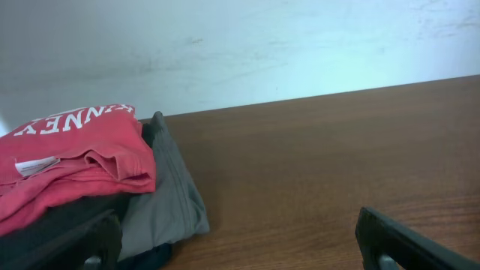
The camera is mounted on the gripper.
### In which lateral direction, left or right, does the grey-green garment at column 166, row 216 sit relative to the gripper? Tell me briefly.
That's left.

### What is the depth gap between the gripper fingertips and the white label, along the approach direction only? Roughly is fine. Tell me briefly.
About 122 mm along the axis.

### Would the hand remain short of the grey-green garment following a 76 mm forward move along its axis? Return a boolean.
True

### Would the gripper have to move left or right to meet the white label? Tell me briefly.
Left, as far as I can tell.

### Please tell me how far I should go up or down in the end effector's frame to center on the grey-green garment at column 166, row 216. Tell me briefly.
The gripper should go 117 mm down.

